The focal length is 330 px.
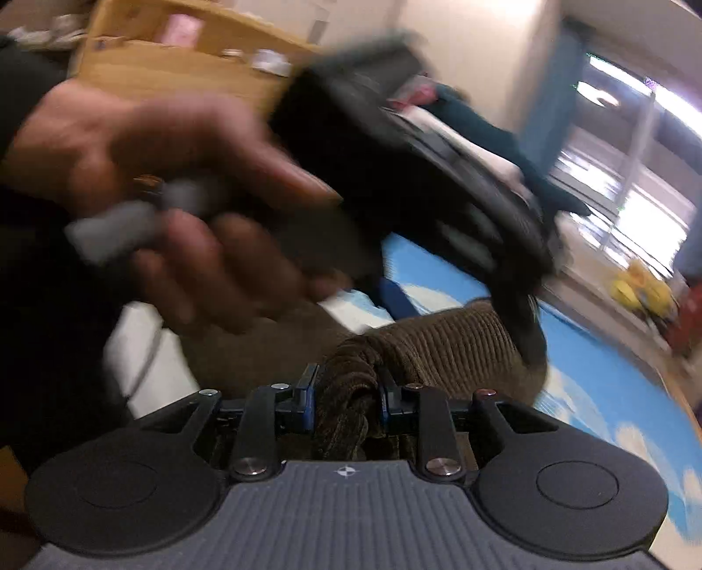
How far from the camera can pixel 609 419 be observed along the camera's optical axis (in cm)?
52.3

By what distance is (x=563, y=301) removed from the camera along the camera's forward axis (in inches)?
49.71

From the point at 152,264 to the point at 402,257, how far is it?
0.835 metres

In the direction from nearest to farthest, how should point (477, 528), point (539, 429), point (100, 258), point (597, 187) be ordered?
1. point (477, 528)
2. point (539, 429)
3. point (100, 258)
4. point (597, 187)

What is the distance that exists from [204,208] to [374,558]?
0.449 ft

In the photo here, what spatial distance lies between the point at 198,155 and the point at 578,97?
260.5 centimetres

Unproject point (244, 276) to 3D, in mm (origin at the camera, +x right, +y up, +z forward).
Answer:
(-45, 8, 137)

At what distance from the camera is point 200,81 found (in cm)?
93.6

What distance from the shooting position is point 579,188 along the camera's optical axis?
6.006 feet

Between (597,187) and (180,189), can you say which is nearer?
(180,189)

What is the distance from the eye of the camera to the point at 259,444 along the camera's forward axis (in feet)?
0.212

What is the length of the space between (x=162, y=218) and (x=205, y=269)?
3.0 cm

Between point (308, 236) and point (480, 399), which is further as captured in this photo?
point (308, 236)

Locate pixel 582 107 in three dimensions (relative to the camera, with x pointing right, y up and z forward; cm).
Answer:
(170.6, 137.5, 165.9)

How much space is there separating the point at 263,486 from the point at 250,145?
117 millimetres

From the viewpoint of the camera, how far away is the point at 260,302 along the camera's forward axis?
0.146 m

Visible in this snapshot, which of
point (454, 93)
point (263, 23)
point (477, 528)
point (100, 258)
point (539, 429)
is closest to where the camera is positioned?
point (477, 528)

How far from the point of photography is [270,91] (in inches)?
46.56

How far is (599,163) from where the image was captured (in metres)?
1.732

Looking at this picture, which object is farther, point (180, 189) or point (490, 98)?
point (490, 98)

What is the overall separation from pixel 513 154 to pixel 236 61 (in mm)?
1149

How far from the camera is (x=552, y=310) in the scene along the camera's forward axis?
3.542ft

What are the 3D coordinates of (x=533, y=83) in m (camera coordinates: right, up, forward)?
(1.137, 1.310, 1.491)
